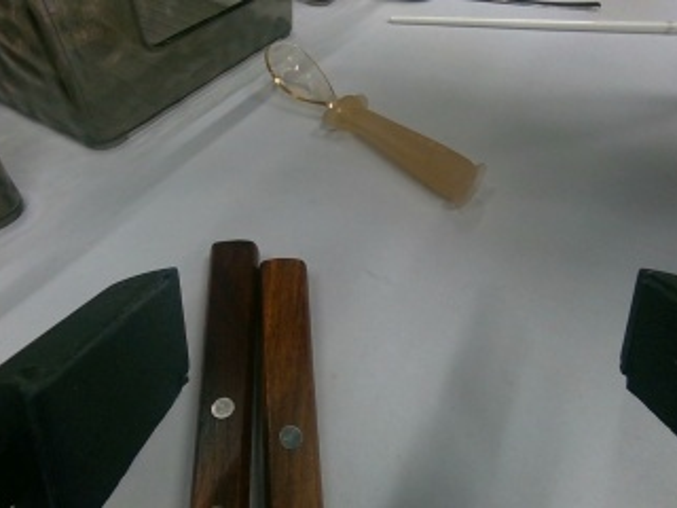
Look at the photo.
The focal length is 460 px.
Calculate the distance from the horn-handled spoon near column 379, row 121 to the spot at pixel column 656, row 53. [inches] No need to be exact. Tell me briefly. I'd say 9 inches.
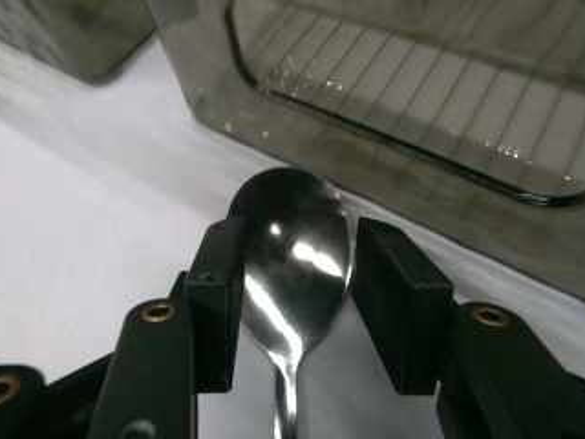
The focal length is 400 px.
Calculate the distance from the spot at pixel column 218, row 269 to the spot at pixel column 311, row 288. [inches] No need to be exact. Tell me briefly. I'd say 1 inch.
